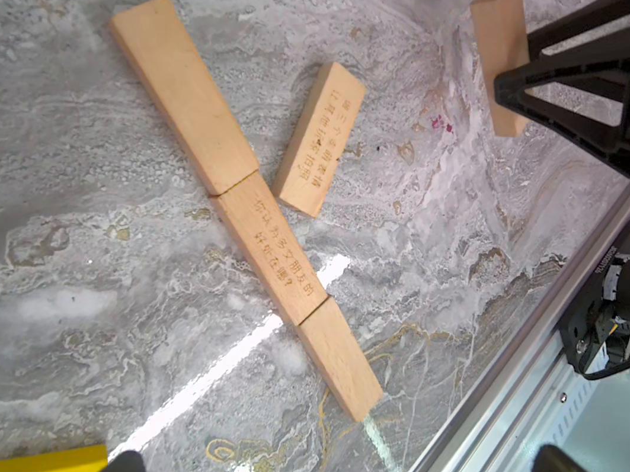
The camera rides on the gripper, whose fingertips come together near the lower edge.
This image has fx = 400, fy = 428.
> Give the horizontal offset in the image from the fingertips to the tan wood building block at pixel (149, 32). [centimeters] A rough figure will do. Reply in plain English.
The side-to-side move that centers the gripper on the tan wood building block at pixel (149, 32) is 8 centimeters to the left.
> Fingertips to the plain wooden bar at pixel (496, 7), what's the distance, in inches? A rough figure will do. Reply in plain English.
The straight-line distance between the gripper tips and the plain wooden bar at pixel (496, 7) is 8 inches.
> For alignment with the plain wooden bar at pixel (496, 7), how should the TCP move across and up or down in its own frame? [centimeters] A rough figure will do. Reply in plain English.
Aligning the claw with the plain wooden bar at pixel (496, 7) in the gripper's own frame takes 8 centimeters to the right and 9 centimeters up.
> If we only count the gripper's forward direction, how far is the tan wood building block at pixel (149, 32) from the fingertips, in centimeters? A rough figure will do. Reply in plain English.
Depth-wise, along the approach, the tan wood building block at pixel (149, 32) lies in front of the fingers by 11 centimeters.
